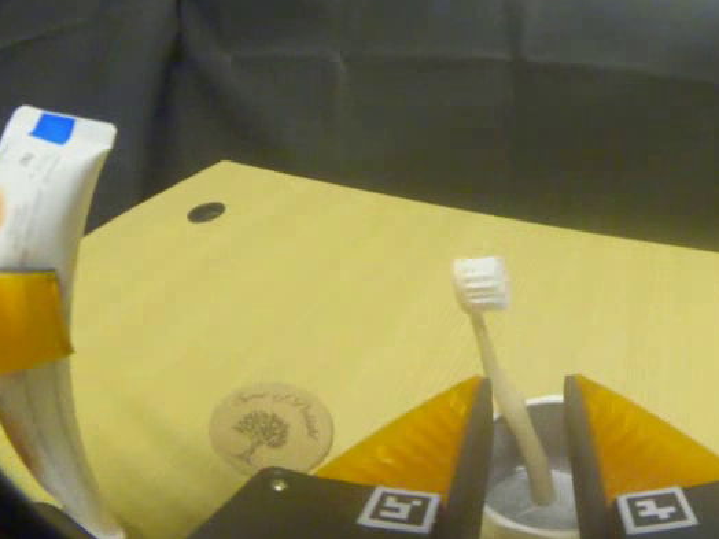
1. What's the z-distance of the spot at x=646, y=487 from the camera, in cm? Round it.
Around 7 centimetres
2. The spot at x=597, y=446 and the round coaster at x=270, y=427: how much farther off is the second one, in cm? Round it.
Around 19 centimetres
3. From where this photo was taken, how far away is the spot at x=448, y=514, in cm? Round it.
Around 8 centimetres
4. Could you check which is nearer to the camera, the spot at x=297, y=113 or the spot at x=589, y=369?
The spot at x=589, y=369
